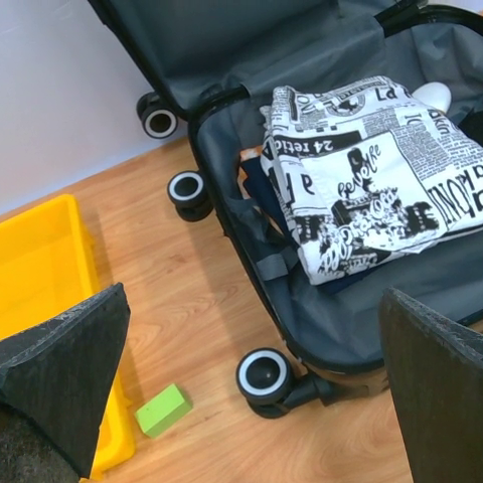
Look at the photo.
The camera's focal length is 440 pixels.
<question>Along the camera's left-right direction, which way would the small green block at (167, 408) have to move to get farther from the wheel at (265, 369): right or left?</question>
<answer>Left.</answer>
<question>In the camera image, which one lacks the other on its right side: the small green block at (167, 408) or the wheel?</question>
<answer>The wheel.</answer>
